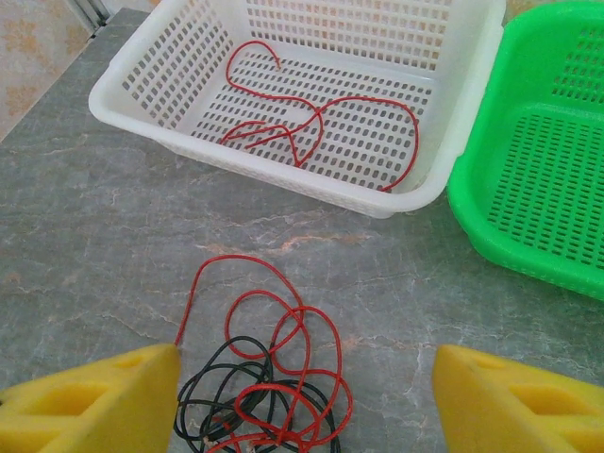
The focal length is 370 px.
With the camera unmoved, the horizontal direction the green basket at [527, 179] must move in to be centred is left.
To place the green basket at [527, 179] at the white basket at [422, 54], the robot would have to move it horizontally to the left in the image.
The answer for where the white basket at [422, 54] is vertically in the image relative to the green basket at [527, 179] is up.
